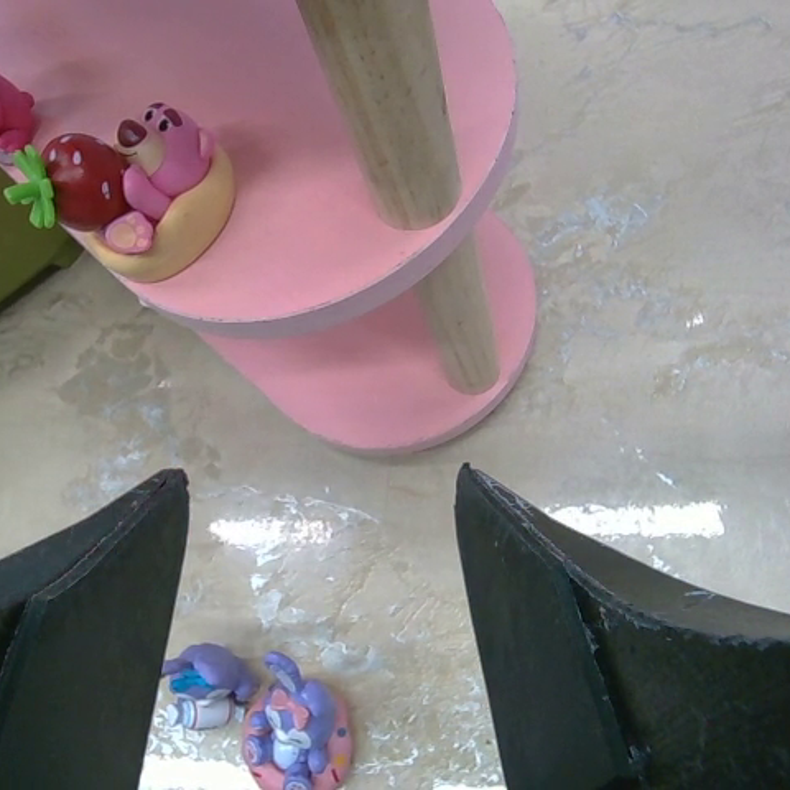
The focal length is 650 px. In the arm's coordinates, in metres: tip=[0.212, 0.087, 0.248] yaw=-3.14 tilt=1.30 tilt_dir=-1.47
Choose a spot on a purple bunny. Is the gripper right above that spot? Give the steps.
Purple bunny: pixel (295, 724)
Where the gripper would land: (463, 598)
Gap right in the image ≈ -0.079 m
Gap up in the image ≈ -0.062 m
Image right, in the arm's axes = (cos(yaw), sin(yaw)) = (cos(-3.14), sin(-3.14)) = (-1.000, -0.002)
Image up, in the arm's axes = (-sin(yaw), cos(yaw)) = (0.002, -1.000)
Move = gap right × image right + gap up × image up = -0.079 × (-1.000, -0.002) + (-0.062) × (0.002, -1.000) = (0.079, 0.062) m
Target = tip + move = (0.212, 0.087) + (0.079, 0.062) = (0.291, 0.149) m
Distance to move = √(0.079² + 0.062²) = 0.100 m
Lined up (within 0.02 m)? 0.100 ≥ 0.02, so no
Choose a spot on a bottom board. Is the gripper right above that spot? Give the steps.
Bottom board: pixel (364, 382)
Where the gripper would land: (463, 598)
Gap right in the image ≈ -0.044 m
Gap up in the image ≈ 0.122 m
Image right, in the arm's axes = (cos(yaw), sin(yaw)) = (cos(-3.14), sin(-3.14)) = (-1.000, -0.002)
Image up, in the arm's axes = (-sin(yaw), cos(yaw)) = (0.002, -1.000)
Move = gap right × image right + gap up × image up = -0.044 × (-1.000, -0.002) + 0.122 × (0.002, -1.000) = (0.044, -0.122) m
Target = tip + move = (0.212, 0.087) + (0.044, -0.122) = (0.256, -0.035) m
Distance to move = √(0.044² + (-0.122)²) = 0.130 m
Lined up (within 0.02 m)? 0.130 ≥ 0.02, so no
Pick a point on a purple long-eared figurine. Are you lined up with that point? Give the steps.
Purple long-eared figurine: pixel (209, 682)
Where the gripper would land: (463, 598)
Gap right in the image ≈ -0.120 m
Gap up in the image ≈ -0.043 m
Image right, in the arm's axes = (cos(yaw), sin(yaw)) = (cos(-3.14), sin(-3.14)) = (-1.000, -0.002)
Image up, in the arm's axes = (-sin(yaw), cos(yaw)) = (0.002, -1.000)
Move = gap right × image right + gap up × image up = -0.120 × (-1.000, -0.002) + (-0.043) × (0.002, -1.000) = (0.120, 0.043) m
Target = tip + move = (0.212, 0.087) + (0.120, 0.043) = (0.332, 0.130) m
Distance to move = √(0.120² + 0.043²) = 0.127 m
Lined up (within 0.02 m)? 0.127 ≥ 0.02, so no
